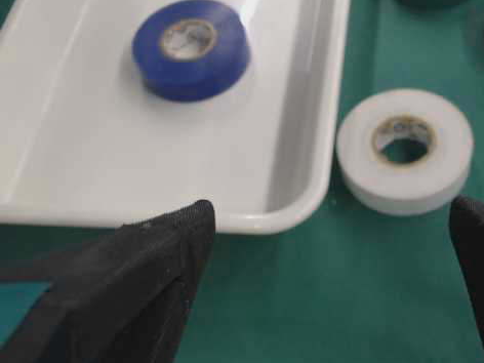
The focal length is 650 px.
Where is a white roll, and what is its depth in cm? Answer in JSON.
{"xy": [397, 189], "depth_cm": 35.0}
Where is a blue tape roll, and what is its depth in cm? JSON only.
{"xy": [190, 49], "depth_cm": 43.7}
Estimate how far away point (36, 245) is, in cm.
38.1
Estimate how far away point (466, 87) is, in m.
0.406
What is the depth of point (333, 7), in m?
0.398
